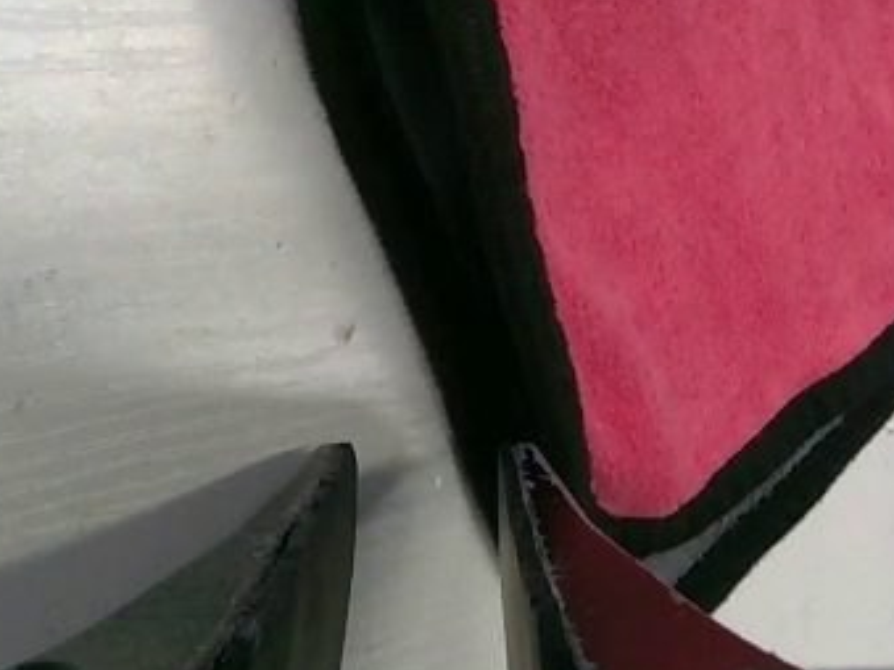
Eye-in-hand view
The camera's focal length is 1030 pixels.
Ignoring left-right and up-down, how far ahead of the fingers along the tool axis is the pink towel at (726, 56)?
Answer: ~0.078 m
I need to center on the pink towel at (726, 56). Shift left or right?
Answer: right
